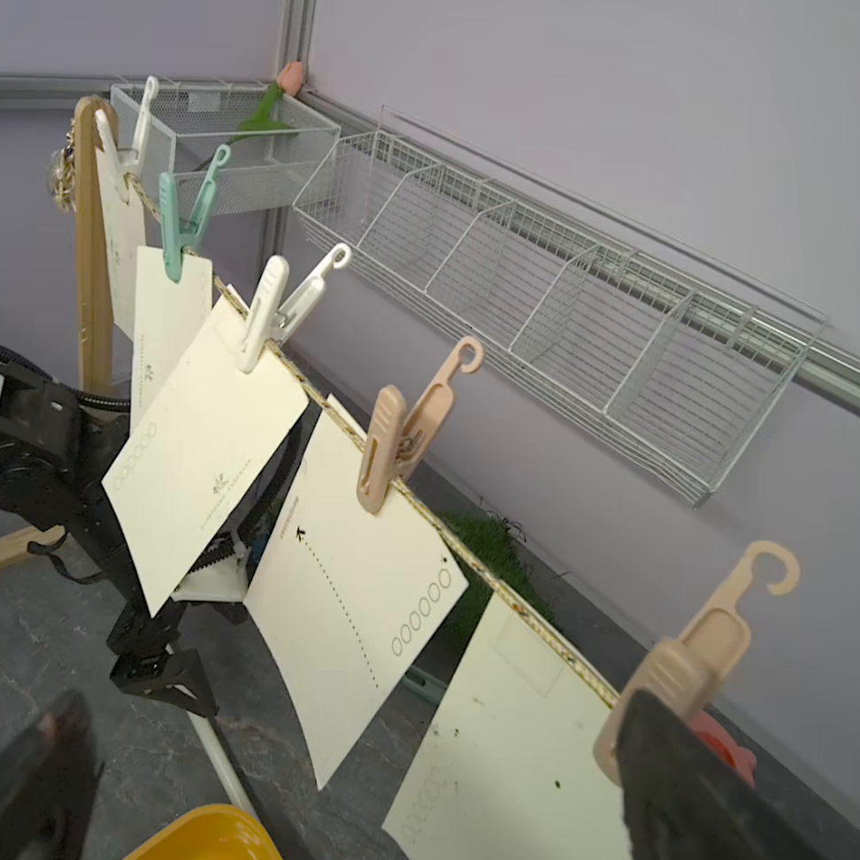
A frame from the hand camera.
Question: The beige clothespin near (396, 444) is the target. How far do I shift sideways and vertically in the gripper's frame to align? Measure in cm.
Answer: Move 1.6 centimeters right and 3.2 centimeters down.

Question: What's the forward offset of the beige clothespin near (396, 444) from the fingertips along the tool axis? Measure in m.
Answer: Around 0.135 meters forward.

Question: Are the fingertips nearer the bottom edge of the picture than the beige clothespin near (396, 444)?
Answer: Yes.

